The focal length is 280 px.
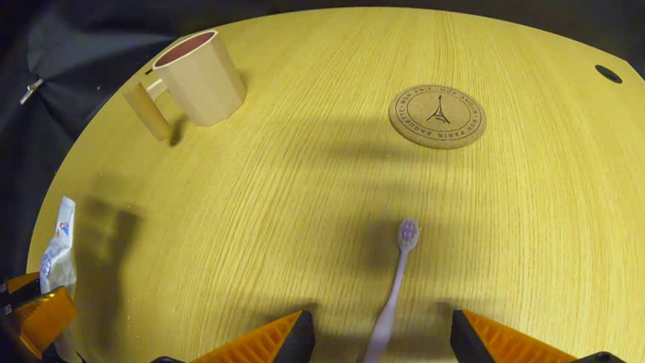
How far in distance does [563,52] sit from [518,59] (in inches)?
5.17

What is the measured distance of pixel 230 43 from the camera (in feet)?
1.445

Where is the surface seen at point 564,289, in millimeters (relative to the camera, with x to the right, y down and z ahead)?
(172, 88, 126)

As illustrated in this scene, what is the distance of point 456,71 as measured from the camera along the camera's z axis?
273 mm

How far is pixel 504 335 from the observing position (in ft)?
0.288

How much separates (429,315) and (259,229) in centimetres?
14.3

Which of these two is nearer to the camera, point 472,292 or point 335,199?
point 472,292

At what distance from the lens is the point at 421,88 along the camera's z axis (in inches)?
10.34

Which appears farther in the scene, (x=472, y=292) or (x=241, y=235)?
(x=241, y=235)

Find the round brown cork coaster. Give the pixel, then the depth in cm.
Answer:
(437, 116), 23.5 cm

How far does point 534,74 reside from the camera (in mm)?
252

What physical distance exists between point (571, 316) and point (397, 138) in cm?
22.4

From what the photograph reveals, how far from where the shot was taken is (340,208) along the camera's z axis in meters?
0.205

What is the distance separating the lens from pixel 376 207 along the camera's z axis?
19.9 centimetres

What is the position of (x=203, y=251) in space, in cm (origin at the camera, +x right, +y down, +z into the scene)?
(-10.2, 6.3, 20.8)

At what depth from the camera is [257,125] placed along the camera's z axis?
0.909ft

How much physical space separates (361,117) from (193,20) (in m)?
0.582

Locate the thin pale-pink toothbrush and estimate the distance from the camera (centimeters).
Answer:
(377, 330), 14.5 centimeters

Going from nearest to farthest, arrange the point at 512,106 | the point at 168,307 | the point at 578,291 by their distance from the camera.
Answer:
the point at 578,291, the point at 168,307, the point at 512,106
